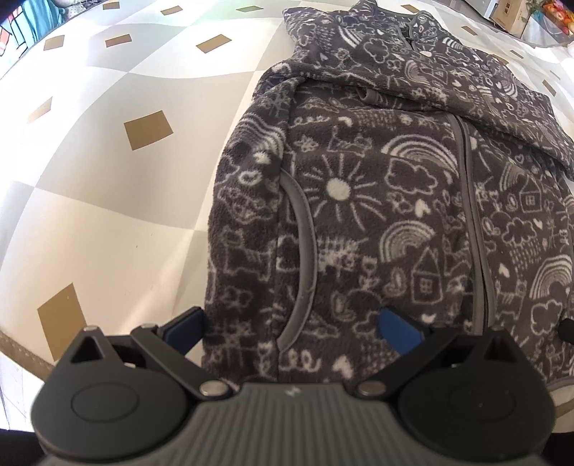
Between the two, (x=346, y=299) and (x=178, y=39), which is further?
(x=178, y=39)

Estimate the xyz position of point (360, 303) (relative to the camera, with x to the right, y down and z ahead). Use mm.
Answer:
(39, 33, 150)

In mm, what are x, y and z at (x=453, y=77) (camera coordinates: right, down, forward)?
(185, -196, 220)

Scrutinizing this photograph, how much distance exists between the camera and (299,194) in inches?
6.63

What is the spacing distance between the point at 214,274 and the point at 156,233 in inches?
2.74

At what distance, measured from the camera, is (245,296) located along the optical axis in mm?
153

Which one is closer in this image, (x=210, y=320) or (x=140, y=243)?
(x=210, y=320)

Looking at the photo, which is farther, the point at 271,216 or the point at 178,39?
the point at 178,39

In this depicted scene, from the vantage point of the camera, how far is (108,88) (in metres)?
0.21

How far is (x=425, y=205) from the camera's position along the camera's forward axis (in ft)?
0.55

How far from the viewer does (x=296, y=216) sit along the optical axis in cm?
16.4

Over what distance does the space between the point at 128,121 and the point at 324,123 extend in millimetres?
190

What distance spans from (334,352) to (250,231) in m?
0.08

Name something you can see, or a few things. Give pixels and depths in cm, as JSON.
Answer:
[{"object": "dark grey fleece jacket", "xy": [377, 200], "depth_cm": 17.0}]

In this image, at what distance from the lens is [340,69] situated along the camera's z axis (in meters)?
0.22

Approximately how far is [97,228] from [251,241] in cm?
12.7

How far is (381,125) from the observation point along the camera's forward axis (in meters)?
0.19

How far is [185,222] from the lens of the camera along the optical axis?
0.18 meters
